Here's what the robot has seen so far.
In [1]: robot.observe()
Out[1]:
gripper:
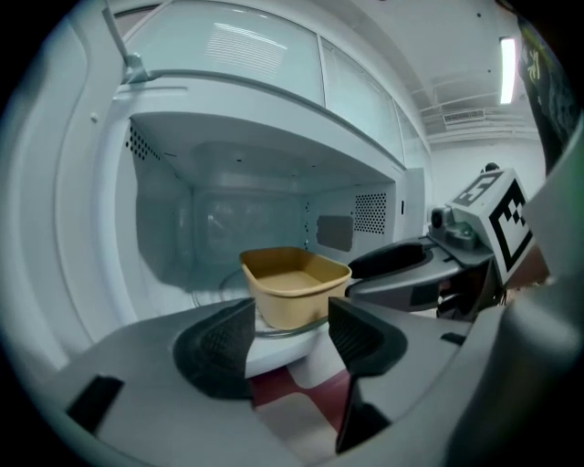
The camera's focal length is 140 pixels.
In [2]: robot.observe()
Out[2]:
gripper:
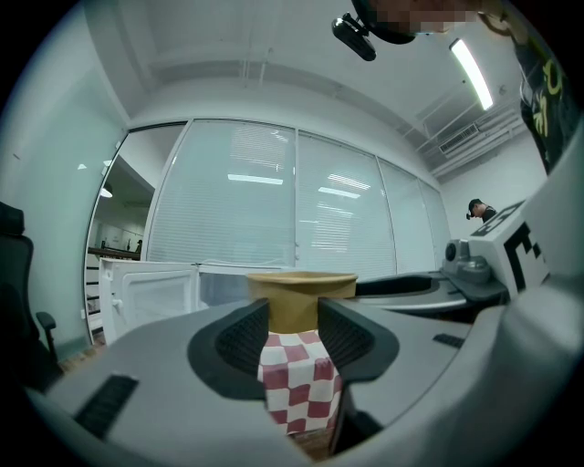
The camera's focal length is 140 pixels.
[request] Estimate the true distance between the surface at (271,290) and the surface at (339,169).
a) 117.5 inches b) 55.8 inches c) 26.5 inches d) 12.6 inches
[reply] b) 55.8 inches
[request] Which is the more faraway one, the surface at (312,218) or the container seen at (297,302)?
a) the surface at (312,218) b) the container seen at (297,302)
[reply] a) the surface at (312,218)
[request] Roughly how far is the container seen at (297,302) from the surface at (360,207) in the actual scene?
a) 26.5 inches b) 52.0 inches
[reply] b) 52.0 inches
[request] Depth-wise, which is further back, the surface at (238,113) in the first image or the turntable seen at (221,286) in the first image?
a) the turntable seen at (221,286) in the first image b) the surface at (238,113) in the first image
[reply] a) the turntable seen at (221,286) in the first image
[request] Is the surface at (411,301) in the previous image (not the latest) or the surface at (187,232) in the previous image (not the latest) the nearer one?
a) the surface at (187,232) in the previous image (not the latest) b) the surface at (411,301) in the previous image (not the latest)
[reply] b) the surface at (411,301) in the previous image (not the latest)
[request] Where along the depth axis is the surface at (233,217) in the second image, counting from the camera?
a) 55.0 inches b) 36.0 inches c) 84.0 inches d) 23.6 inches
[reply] b) 36.0 inches
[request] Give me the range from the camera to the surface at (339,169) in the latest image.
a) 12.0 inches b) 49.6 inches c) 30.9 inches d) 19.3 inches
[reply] b) 49.6 inches
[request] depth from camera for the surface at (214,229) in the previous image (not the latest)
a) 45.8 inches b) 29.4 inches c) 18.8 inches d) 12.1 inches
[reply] d) 12.1 inches
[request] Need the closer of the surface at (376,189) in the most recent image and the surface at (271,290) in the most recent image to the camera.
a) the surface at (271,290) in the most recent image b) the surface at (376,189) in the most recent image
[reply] a) the surface at (271,290) in the most recent image
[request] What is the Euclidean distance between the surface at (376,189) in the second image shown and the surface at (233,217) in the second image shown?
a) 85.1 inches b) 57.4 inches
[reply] b) 57.4 inches
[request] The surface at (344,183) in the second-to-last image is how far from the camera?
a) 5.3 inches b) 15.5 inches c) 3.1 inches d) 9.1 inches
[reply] d) 9.1 inches
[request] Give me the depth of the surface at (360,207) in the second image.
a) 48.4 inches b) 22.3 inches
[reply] a) 48.4 inches
